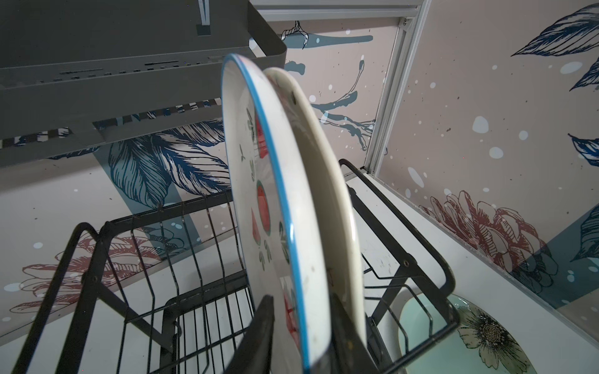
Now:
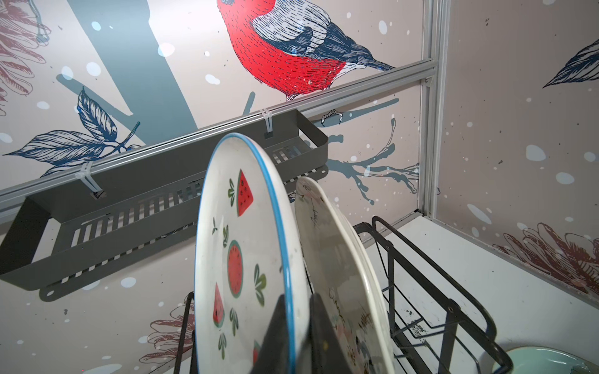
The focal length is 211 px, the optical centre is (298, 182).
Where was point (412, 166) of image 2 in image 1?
[369, 121]
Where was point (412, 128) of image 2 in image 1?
[378, 78]
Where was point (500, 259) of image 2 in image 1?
[423, 218]
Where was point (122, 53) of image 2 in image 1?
out of view
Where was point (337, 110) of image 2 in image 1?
[302, 27]
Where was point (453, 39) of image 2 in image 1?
out of view
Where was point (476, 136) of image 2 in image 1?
[435, 99]
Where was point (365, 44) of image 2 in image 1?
out of view
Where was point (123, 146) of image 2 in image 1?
out of view
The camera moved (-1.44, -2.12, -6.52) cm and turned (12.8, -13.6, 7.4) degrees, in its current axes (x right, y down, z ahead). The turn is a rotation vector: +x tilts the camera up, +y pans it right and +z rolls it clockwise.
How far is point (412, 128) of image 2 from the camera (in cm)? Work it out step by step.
Match in image 1: (378, 78)
Lens distortion: small, but non-square pixels can throw off triangulation
Depth by eye ≈ 60.6 cm
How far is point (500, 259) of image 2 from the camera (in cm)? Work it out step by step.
Match in image 1: (423, 218)
Lens distortion: small
With the camera's turn undone = (423, 218) rotated by (-12.8, 13.6, -7.4) degrees = (524, 257)
Disparity in x = 524 − 500 = 24 px
Pixels from centre = 524 − 298 = 226 px
Depth = (focal length × move right − pixels from centre × move ahead) / disparity = (211 × (-1.44) − 226 × (-6.52)) / 24 = (-303.84 − (-1473.52)) / 24 = 1169.68 / 24 = 48.7 cm
